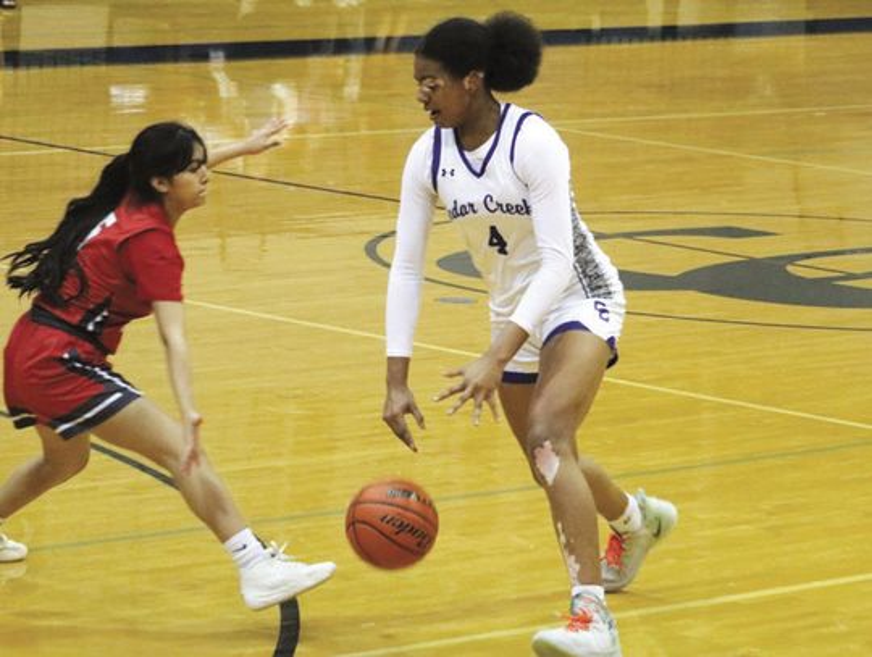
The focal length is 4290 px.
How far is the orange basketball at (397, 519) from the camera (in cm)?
1220.5
